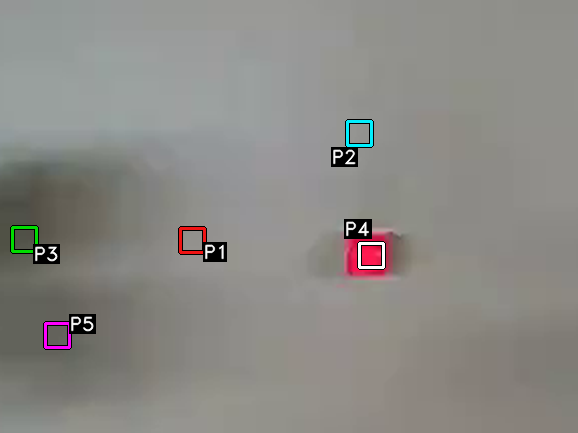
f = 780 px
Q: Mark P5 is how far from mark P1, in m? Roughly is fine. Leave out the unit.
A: 0.13
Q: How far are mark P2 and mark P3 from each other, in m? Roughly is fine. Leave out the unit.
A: 0.28
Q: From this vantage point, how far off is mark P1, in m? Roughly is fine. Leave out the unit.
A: 0.63
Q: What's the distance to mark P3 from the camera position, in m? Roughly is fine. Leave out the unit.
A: 0.64
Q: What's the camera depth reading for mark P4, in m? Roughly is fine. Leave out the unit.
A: 0.58
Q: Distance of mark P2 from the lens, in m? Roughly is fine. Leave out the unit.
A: 0.61
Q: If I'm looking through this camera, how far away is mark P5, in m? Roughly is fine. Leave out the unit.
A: 0.65
